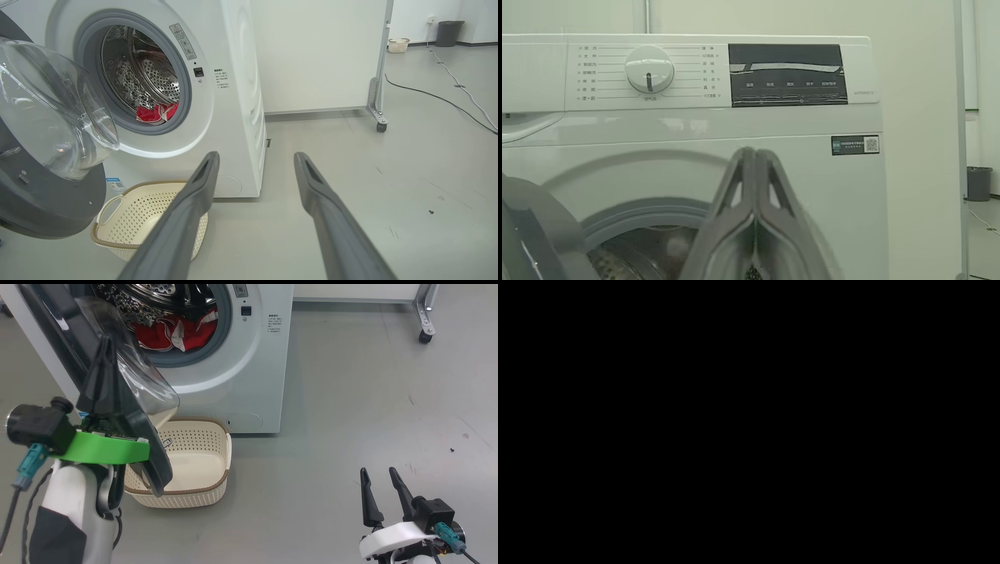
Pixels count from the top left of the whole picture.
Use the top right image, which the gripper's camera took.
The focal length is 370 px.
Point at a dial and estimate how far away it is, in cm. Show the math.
Pixel: (648, 69)
Edge pixels: (635, 48), (662, 89)
Apparent span = √((662 - 635)² + (89 - 48)²) = 49 px
Actual span ≈ 5.3 cm
Distance = focal length × actual span / apparent span = 370 × 5.3 / 49 = 40.0 cm
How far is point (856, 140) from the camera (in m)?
0.436
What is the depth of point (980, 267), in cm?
149.5
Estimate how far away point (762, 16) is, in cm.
89.4
